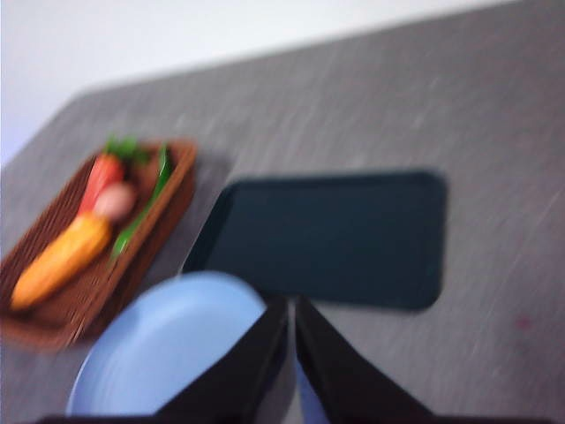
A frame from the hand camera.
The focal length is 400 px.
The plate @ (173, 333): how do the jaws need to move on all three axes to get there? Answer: left 11.6 cm, then down 18.5 cm, then forward 22.2 cm
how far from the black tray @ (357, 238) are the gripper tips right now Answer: about 27.3 cm
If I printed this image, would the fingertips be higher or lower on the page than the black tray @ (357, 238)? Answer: lower
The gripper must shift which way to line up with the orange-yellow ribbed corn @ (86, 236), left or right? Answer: left
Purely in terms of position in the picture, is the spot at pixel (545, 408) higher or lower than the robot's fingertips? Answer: lower
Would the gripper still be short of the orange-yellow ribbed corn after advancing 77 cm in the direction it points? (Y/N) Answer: N
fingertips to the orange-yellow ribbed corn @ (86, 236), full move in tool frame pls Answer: left 23.9 cm, then down 12.7 cm, then forward 32.6 cm
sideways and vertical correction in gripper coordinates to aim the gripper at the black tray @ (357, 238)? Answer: right 6.6 cm, then down 9.4 cm
